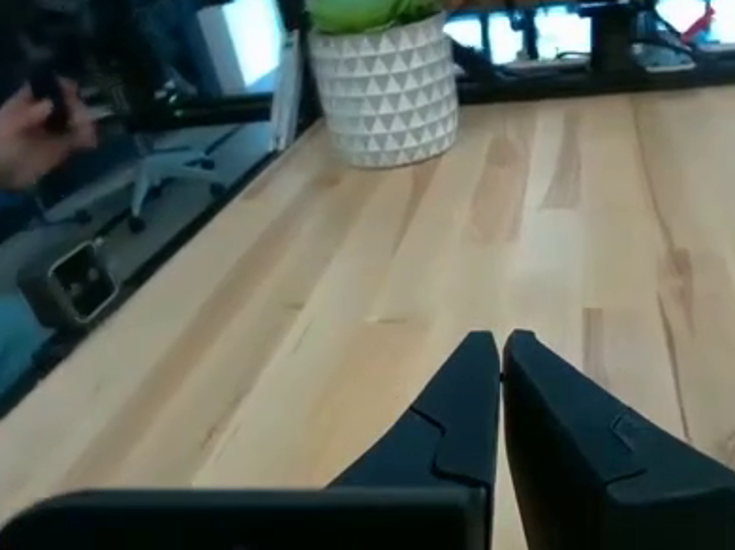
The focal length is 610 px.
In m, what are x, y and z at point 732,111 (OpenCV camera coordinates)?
(0.355, -0.160, 0.549)

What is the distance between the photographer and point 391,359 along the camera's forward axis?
358mm

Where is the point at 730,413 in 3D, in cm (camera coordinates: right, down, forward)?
(17.0, 6.6, 26.6)

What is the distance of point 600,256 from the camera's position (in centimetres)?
39.7

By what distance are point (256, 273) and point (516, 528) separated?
0.294m

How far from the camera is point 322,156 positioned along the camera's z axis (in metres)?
0.669

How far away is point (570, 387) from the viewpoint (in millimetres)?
78

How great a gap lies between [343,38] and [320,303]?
0.262 m

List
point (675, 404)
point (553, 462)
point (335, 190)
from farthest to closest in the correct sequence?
1. point (335, 190)
2. point (675, 404)
3. point (553, 462)

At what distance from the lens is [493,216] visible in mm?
475

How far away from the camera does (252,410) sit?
13.78 inches

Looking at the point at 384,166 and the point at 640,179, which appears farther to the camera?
the point at 384,166

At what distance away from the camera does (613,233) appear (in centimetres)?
41.6

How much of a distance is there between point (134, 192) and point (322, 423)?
2725 millimetres

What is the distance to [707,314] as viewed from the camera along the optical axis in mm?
325

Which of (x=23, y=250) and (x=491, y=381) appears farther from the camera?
(x=23, y=250)

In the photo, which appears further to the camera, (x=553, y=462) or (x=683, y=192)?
(x=683, y=192)

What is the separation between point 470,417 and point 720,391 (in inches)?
10.39

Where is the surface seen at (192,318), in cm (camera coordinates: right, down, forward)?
(-12.0, 3.0, 44.5)

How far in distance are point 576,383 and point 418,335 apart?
0.294 meters

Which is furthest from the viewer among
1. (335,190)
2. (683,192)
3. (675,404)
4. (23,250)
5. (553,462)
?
(23,250)

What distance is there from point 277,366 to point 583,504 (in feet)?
1.079

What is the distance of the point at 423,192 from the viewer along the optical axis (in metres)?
0.539
